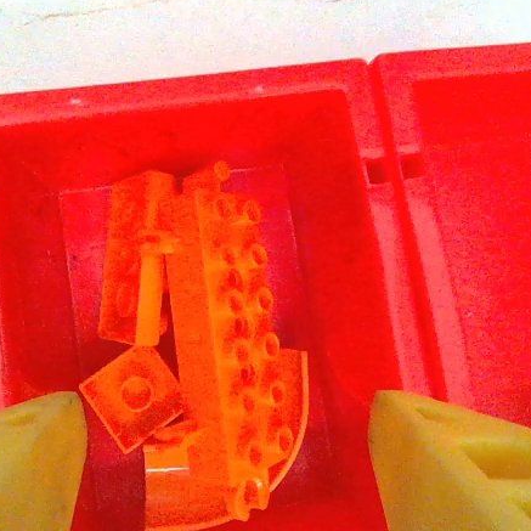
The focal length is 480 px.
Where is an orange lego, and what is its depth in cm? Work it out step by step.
Pixel: (134, 396)
Edge pixels: (102, 419), (169, 372)
Apparent span = √((169 − 102)² + (419 − 372)²) = 82 px
Physical span ≈ 3.0 cm
Depth = focal length × physical span / apparent span = 480 × 3.0 / 82 = 17.6 cm
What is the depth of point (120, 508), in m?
0.188
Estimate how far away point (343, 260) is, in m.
0.159
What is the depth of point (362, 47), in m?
0.224
